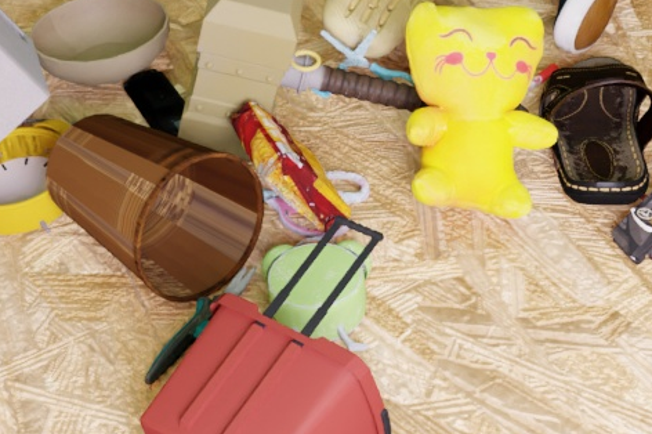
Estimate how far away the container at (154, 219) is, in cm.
111.2
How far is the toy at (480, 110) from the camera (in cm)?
114.5
